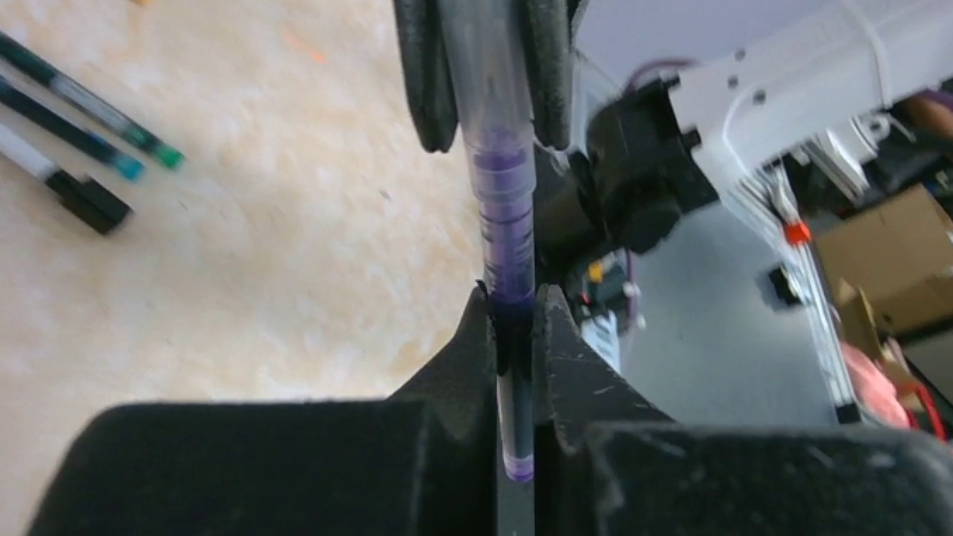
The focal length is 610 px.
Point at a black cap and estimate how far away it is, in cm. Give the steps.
Pixel: (93, 204)
Edges: (52, 174), (119, 223)
Span in pixels = √((119 − 52)² + (223 − 174)²) = 83 px
Physical span ≈ 3.2 cm
Depth = focal length × physical span / span in pixels = 610 × 3.2 / 83 = 23.5 cm
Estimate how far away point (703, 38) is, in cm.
67.5
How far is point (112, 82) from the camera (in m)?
0.29
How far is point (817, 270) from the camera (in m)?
0.93
